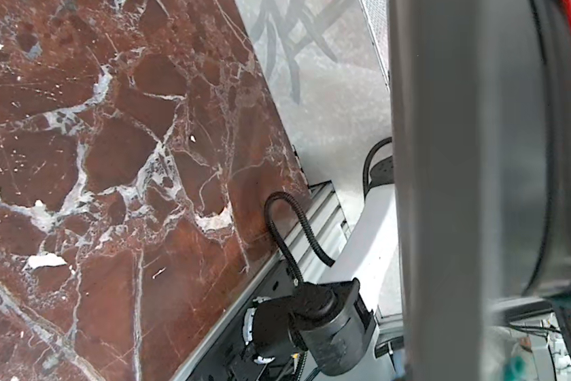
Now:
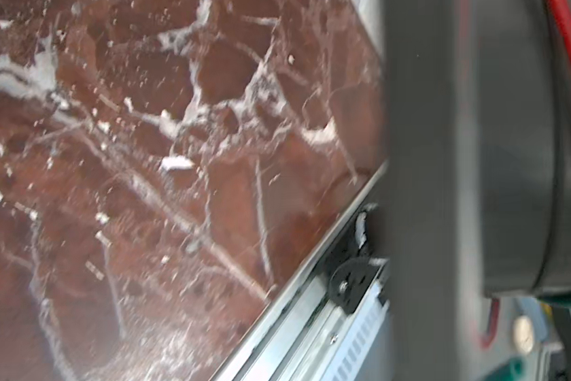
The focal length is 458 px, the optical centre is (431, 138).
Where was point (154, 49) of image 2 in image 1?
[37, 129]
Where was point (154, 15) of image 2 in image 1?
[43, 91]
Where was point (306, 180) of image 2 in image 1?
[194, 273]
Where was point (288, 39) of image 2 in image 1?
[192, 117]
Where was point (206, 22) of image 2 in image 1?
[103, 98]
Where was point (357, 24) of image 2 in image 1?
[266, 102]
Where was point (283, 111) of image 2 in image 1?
[177, 196]
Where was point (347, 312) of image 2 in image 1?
out of view
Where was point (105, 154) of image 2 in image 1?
out of view
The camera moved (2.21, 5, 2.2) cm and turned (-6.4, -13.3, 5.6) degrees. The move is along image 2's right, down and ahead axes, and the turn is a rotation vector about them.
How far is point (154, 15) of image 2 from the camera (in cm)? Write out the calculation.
In image 1: (43, 91)
Lens distortion: small, but non-square pixels can throw off triangulation
Depth by eye ≈ 42.2 cm
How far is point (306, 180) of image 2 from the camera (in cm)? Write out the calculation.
In image 1: (194, 273)
Lens distortion: small, but non-square pixels can throw off triangulation
Depth by eye ≈ 53.0 cm
